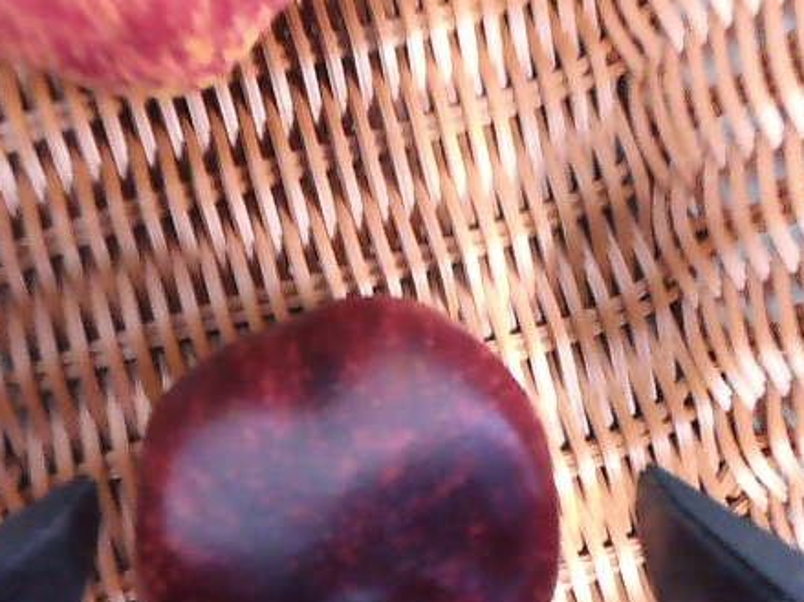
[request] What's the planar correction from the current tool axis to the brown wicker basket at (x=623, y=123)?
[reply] Right by 4.8 centimeters and up by 4.5 centimeters
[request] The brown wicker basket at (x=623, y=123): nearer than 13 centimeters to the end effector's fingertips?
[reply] Yes
